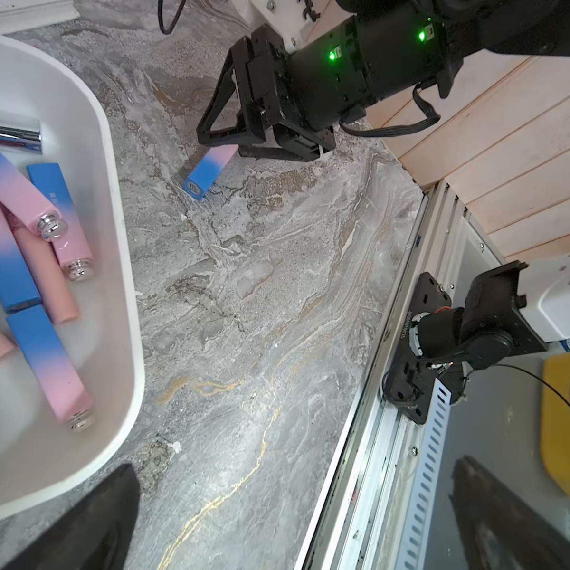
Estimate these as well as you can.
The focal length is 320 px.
Seen from the wrist camera, the storage box at (x=124, y=296) is offset from the fingertips by 103 mm left.
In gripper coordinates, the offset from the fingertips to the pink-to-blue lipstick at (x=206, y=168) is 85 mm left, 48 mm up and 259 mm forward.
The forward distance from the fingertips along the approach axis to the storage box at (x=124, y=296) is 108 mm.
